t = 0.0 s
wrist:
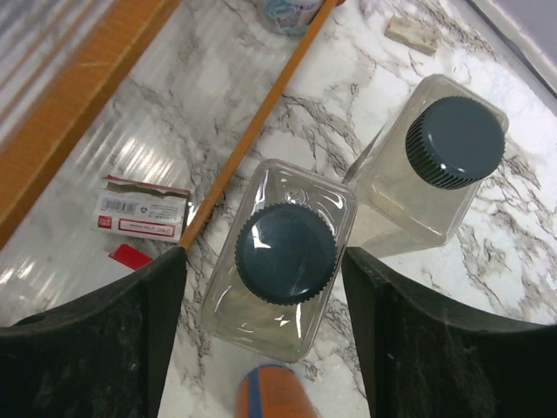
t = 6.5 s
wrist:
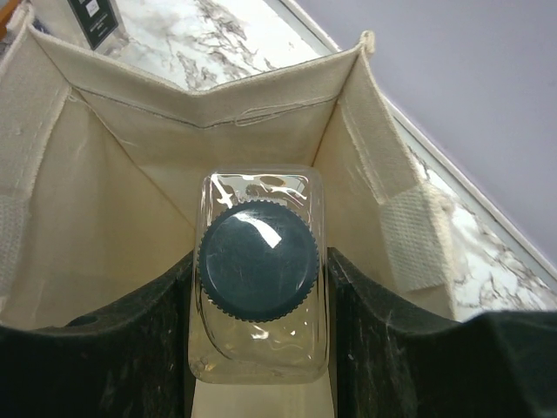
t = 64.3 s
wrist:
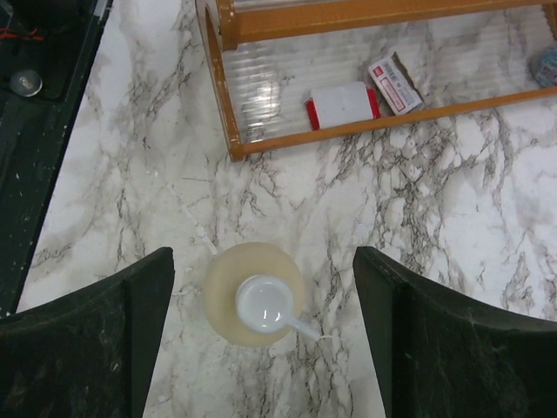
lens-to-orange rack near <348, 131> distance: 37.5 cm
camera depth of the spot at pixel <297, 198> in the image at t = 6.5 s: 11.5 cm
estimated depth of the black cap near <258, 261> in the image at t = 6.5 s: 9.5 cm
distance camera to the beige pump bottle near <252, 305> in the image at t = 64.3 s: 17.5 cm
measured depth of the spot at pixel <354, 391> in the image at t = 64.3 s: 35.9 cm
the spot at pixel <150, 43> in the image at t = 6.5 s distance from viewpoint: 47.3 cm
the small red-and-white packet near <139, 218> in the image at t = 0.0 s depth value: 27.0 cm
